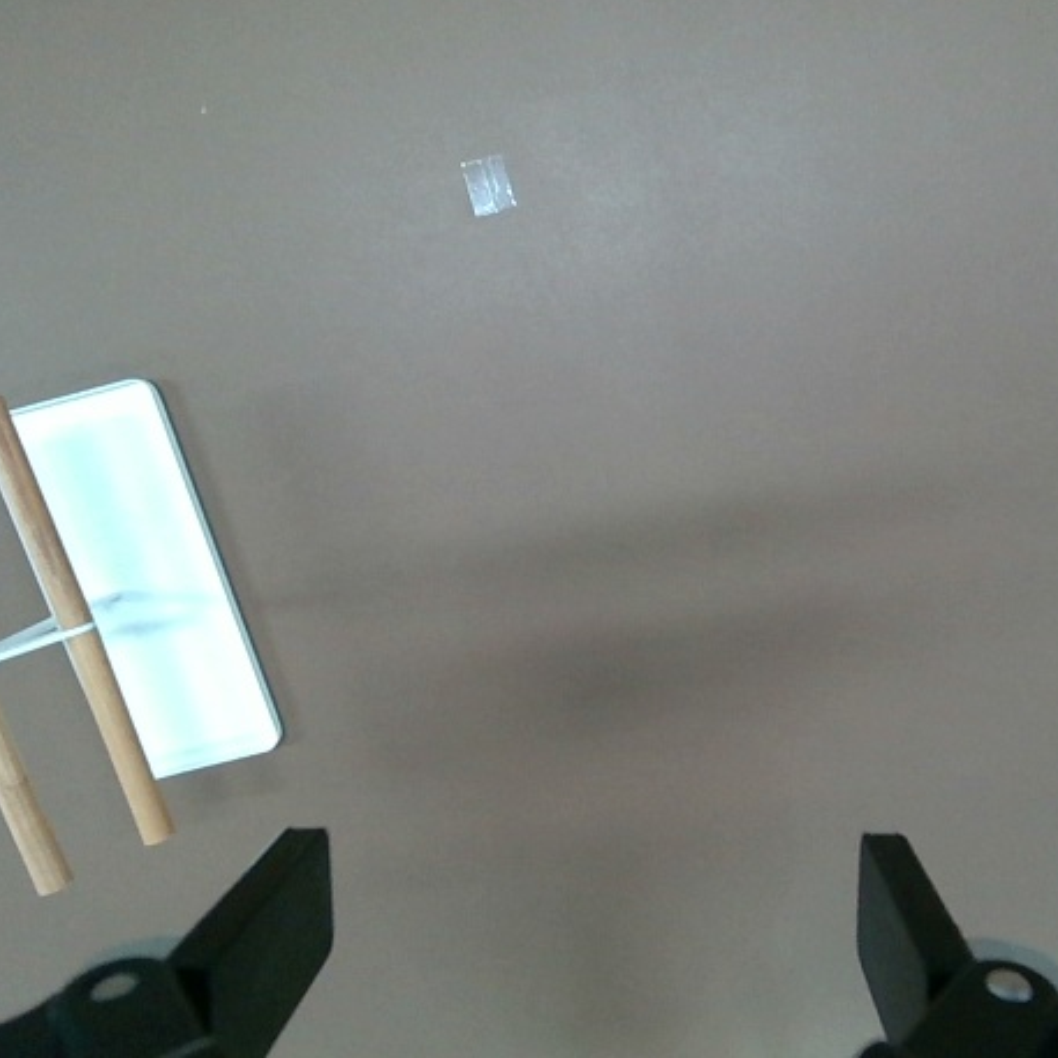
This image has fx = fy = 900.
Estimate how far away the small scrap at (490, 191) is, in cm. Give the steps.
Physical size ≈ 3.2 cm
Endpoints: (481, 158), (496, 214)
Size in pixels = √((496 - 481)² + (214 - 158)²) = 58 px
Distance = focal length · physical size / size in pixels = 900 · 3.2 / 58 = 49.7 cm
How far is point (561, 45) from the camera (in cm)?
49.5
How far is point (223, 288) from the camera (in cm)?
51.7
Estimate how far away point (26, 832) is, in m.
0.432
